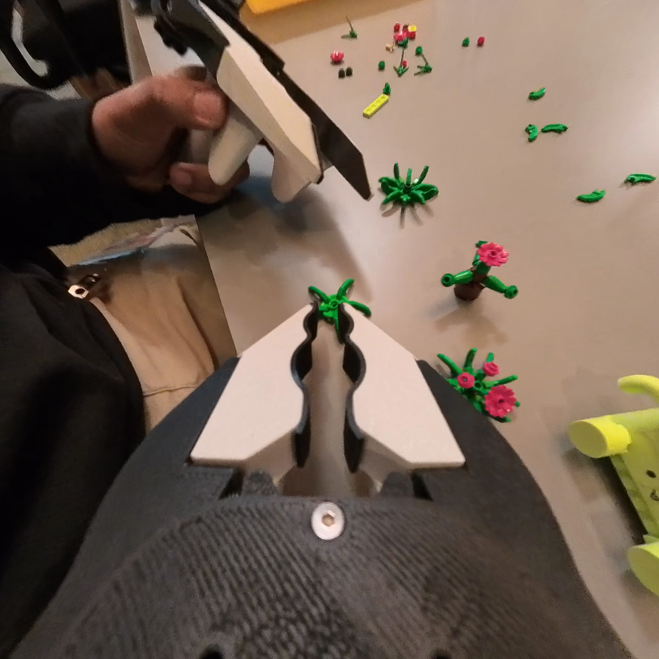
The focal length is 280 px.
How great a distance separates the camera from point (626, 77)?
0.252 metres

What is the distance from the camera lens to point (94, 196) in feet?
0.654

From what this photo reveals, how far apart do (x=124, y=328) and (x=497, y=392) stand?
0.257 m

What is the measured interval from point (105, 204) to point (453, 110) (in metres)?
0.303

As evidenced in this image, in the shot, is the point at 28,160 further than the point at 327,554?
Yes

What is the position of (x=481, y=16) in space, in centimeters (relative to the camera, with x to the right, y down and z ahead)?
(17.2, -35.5, 31.3)

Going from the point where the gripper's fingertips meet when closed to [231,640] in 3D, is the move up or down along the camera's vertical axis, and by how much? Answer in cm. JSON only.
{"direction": "down", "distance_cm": 5.7}

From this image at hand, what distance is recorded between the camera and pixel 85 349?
16.6 cm

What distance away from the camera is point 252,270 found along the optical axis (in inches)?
7.76

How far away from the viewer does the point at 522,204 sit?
0.667ft

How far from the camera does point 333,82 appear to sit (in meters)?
0.283

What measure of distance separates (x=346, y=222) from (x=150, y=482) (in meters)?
0.195

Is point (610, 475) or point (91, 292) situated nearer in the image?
point (610, 475)

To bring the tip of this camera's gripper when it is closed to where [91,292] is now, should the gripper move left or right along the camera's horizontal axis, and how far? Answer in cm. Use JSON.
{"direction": "left", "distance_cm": 19.8}

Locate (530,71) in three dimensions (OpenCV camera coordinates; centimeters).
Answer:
(19.4, -24.9, 26.7)

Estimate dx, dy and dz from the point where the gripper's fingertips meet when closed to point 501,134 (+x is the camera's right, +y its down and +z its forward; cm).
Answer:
(14.6, -15.2, 8.2)

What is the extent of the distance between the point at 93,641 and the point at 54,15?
1.138 meters

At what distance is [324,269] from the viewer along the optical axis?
7.59 inches

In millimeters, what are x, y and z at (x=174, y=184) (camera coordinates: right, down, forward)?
(-106, -99, 189)

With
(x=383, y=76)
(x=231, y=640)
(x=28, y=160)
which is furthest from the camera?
(x=383, y=76)

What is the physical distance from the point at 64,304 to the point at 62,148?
0.333ft

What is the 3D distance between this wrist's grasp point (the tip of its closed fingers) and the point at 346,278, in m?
0.043

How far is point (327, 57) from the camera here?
0.303 m

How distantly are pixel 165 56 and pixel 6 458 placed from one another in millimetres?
440

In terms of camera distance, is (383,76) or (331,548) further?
(383,76)

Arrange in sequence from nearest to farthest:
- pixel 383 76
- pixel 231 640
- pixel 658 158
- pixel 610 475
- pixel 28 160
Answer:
pixel 231 640
pixel 610 475
pixel 28 160
pixel 658 158
pixel 383 76

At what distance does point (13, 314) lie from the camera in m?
0.149
